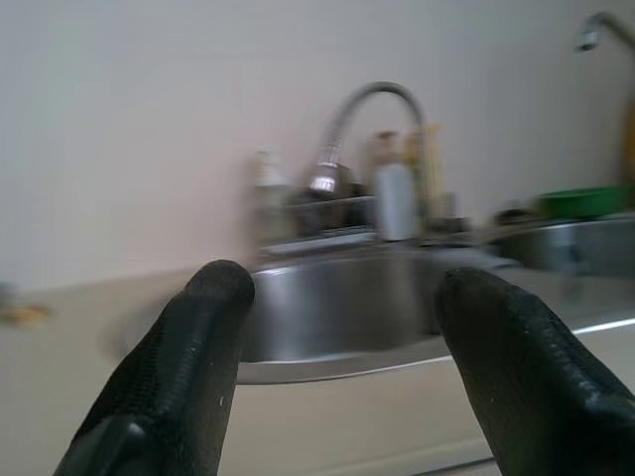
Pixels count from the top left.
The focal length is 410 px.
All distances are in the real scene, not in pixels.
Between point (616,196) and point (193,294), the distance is 34.5 inches.
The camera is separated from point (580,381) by 2.3 inches.
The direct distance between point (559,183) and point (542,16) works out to 13.1 inches.
